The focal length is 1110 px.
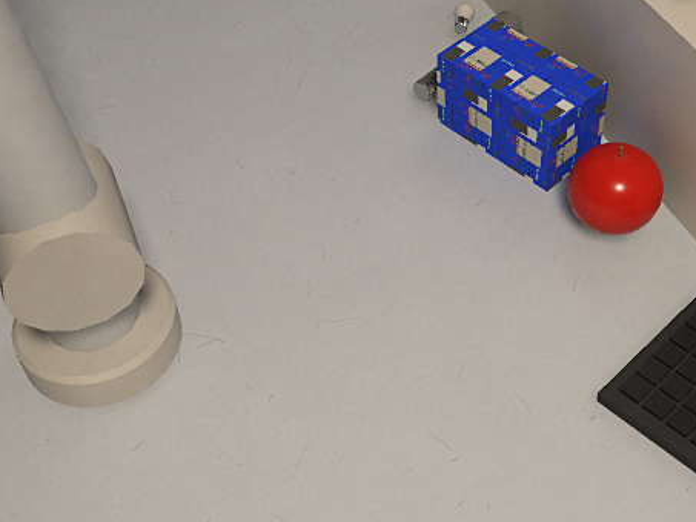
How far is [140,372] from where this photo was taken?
0.765 meters

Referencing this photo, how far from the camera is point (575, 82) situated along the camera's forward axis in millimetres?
856

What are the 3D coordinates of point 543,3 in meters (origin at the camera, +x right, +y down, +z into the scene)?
(0.166, -0.220, 0.938)

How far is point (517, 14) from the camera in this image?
3.259 feet

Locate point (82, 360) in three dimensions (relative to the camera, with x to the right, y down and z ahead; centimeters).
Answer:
(-17.8, 6.6, 76.1)

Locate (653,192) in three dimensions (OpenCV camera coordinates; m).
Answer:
(0.224, -0.050, 0.806)

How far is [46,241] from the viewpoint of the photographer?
2.167 ft

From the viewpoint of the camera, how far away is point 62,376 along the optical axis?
754 millimetres

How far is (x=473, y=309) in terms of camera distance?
0.810 metres

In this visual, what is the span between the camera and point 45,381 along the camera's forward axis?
0.761 m

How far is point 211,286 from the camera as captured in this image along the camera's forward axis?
842 millimetres

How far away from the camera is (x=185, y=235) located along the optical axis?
34.54 inches
